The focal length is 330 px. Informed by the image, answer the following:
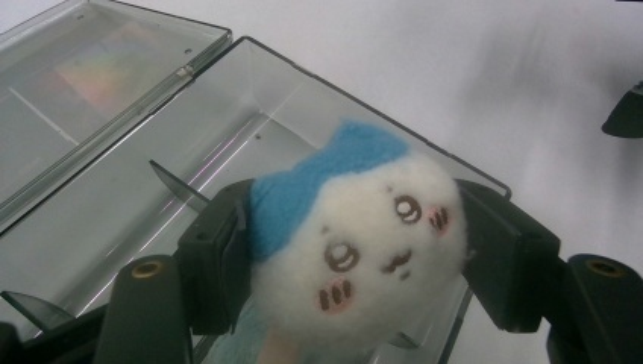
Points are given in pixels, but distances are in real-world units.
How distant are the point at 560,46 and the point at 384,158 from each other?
0.807ft

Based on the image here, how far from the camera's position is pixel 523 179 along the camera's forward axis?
0.178 meters

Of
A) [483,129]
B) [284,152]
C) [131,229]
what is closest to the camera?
[131,229]

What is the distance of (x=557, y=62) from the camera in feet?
0.753

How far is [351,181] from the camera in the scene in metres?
0.073

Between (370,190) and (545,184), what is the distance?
155 millimetres

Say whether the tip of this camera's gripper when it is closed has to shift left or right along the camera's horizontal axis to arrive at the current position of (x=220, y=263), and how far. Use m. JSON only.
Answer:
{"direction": "left", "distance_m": 0.029}

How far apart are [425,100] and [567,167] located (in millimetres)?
89

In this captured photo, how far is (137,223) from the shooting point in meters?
0.139

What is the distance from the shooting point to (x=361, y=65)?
0.658 feet

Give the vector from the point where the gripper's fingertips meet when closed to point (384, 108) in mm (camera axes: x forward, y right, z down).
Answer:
(74, 26, -49)

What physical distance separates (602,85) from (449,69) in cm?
11.3

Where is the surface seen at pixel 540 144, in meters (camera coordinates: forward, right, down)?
(0.192, 0.129, -0.022)

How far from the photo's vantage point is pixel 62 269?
121 mm

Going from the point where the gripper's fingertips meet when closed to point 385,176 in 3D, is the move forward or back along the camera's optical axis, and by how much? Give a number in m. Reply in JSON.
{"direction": "back", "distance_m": 0.039}

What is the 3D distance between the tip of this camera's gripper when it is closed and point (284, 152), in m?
0.062

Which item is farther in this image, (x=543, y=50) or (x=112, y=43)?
(x=543, y=50)

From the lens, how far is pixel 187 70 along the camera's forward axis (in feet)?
0.410

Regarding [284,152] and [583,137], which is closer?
[284,152]

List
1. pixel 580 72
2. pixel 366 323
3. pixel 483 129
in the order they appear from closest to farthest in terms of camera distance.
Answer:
pixel 366 323, pixel 483 129, pixel 580 72

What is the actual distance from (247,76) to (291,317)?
0.118m

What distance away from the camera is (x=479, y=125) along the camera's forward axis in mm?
191

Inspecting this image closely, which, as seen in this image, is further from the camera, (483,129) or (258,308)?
(483,129)

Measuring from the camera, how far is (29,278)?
0.109 m

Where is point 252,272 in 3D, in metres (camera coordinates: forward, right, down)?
(0.079, -0.017, 0.021)

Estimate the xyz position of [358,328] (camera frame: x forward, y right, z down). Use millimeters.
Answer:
(69, 8, 31)

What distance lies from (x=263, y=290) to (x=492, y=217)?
5.2 cm
